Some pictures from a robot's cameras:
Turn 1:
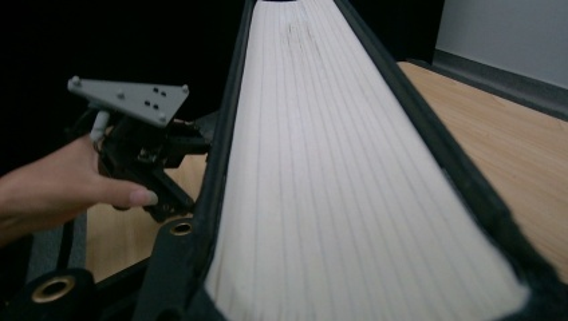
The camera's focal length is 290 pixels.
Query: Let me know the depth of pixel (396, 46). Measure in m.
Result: 1.42m
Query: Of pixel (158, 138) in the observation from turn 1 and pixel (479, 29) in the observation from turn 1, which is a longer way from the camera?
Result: pixel (479, 29) in the observation from turn 1
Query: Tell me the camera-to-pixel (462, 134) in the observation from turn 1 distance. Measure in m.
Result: 0.38m
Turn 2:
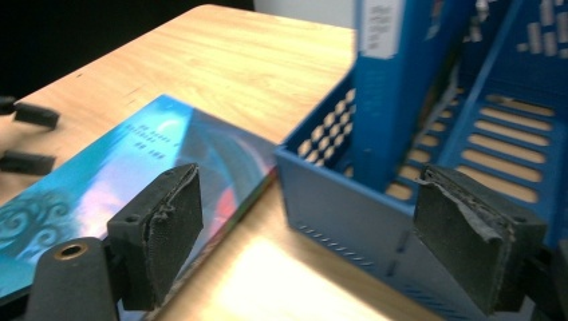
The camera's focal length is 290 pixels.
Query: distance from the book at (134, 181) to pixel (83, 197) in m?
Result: 0.04m
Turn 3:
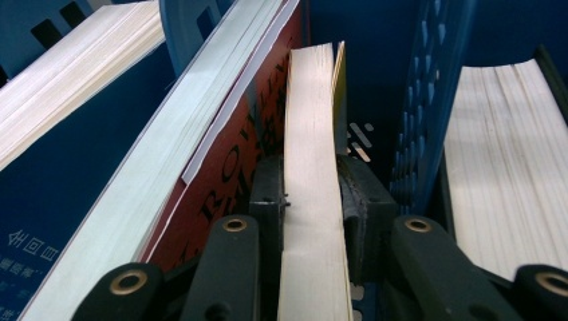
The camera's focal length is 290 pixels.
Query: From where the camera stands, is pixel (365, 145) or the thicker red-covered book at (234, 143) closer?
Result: the thicker red-covered book at (234, 143)
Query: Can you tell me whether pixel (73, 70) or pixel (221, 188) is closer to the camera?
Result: pixel (221, 188)
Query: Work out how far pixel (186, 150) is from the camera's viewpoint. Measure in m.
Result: 0.07m
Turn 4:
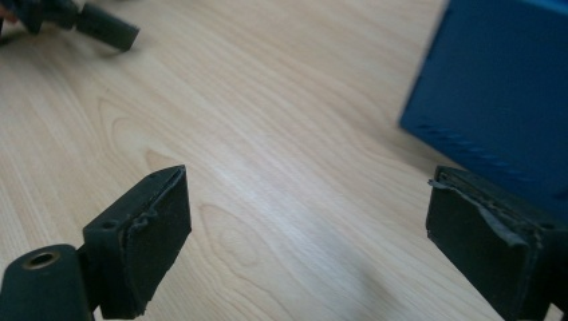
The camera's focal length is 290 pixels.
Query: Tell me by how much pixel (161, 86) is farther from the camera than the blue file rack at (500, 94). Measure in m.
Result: 0.10m
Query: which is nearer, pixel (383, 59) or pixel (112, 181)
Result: pixel (112, 181)
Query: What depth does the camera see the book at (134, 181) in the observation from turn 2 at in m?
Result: 0.25m
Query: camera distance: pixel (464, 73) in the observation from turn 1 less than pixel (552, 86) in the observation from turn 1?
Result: no
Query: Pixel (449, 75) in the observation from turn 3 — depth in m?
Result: 0.07m
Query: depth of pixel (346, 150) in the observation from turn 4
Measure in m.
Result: 0.18m
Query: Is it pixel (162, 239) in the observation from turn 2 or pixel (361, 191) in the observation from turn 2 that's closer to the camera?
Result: pixel (162, 239) in the observation from turn 2
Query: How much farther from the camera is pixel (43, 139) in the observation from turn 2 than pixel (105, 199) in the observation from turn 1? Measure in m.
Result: 0.11m
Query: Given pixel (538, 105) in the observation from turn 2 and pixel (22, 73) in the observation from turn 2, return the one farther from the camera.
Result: pixel (22, 73) in the observation from turn 2
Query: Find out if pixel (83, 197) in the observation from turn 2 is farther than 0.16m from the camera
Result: yes
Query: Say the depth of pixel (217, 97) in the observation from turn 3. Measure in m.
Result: 0.09m
